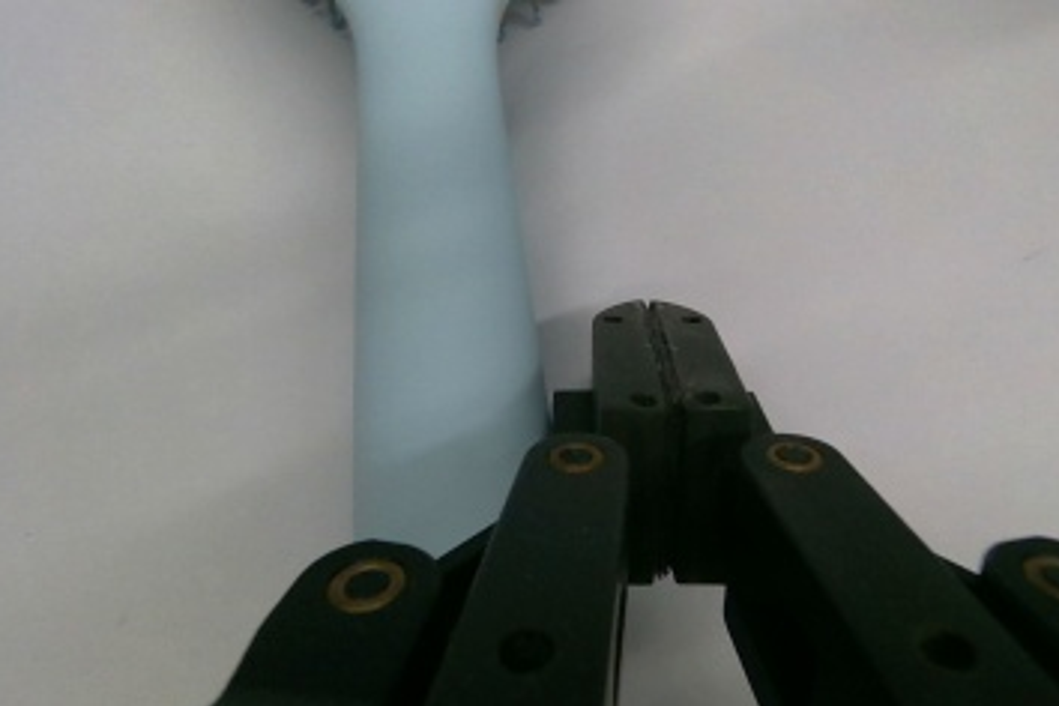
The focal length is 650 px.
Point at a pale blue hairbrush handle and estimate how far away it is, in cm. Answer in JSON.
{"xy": [447, 384], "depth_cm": 9.3}
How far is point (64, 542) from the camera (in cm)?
10.1
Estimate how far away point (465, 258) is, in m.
0.097
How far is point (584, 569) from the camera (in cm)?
5.2
